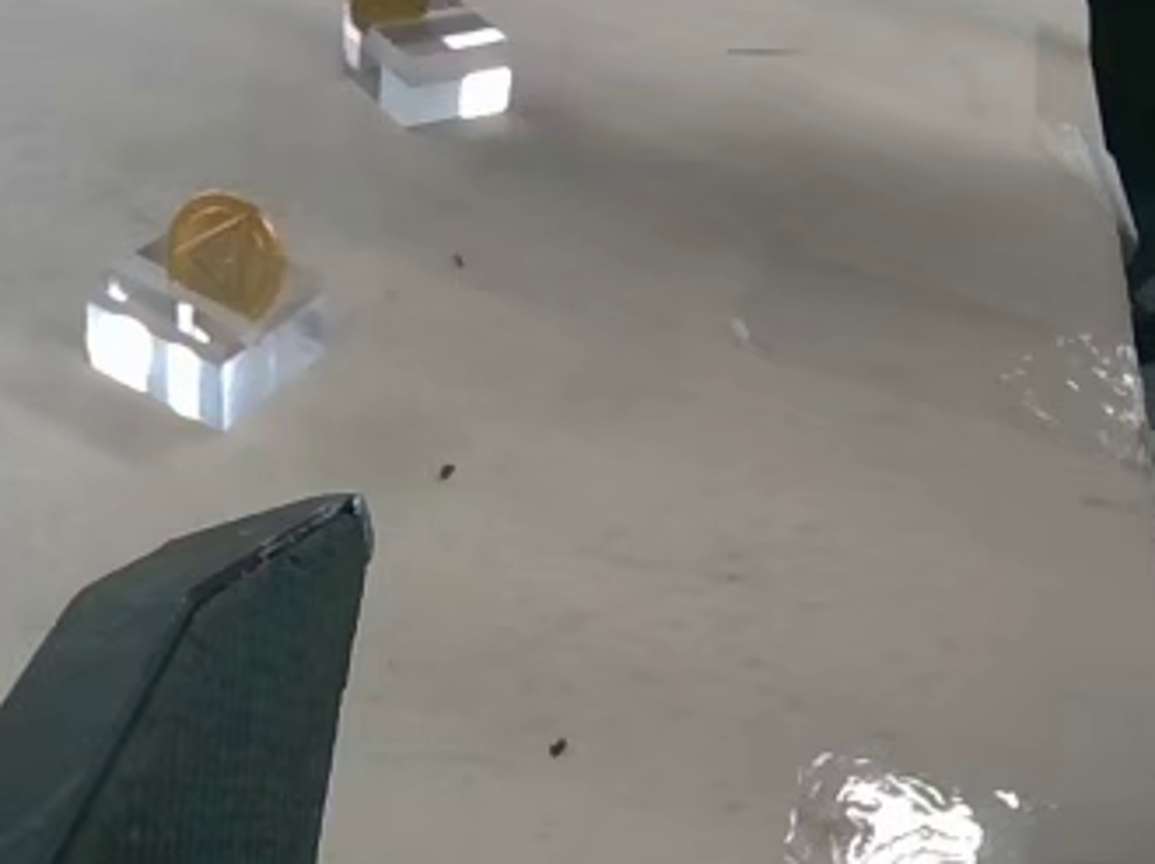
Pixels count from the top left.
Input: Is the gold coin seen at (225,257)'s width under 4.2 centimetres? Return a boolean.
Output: True
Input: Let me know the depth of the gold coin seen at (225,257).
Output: 23.5 centimetres.
